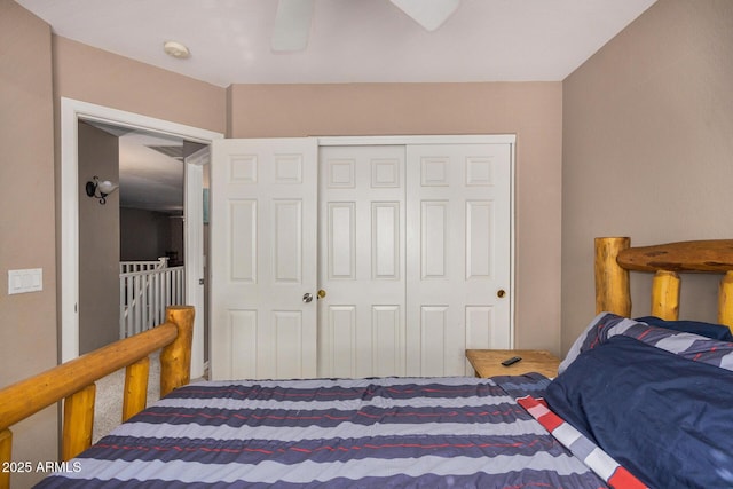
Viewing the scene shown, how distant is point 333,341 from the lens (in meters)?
2.45

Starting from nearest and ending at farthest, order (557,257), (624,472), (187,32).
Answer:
(624,472), (187,32), (557,257)

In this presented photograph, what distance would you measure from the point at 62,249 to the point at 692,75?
10.9 ft

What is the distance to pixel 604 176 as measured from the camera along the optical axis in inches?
75.7

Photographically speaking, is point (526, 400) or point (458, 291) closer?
point (526, 400)

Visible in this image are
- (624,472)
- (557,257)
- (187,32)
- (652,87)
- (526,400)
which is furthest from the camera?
(557,257)

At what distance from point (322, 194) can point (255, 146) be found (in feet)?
1.93

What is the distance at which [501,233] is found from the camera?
2389 millimetres

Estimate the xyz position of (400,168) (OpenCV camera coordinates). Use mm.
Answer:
(260, -582, 2455)

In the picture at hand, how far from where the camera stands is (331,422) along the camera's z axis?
1084mm

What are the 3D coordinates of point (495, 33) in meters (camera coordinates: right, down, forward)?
(0.75, -1.22, 1.85)

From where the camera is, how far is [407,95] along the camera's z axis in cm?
242

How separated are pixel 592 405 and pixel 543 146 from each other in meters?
1.98

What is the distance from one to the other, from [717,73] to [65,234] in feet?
10.8

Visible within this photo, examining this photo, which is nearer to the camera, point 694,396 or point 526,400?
point 694,396

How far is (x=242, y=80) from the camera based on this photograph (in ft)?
7.80

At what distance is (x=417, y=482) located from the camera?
794 mm

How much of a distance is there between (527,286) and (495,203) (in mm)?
676

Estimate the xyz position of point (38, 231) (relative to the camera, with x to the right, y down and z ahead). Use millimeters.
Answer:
(-1800, -69, 1749)

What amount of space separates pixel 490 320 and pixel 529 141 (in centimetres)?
137

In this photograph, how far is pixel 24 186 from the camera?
169 cm

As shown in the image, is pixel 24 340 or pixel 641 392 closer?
pixel 641 392

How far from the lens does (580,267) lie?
218cm
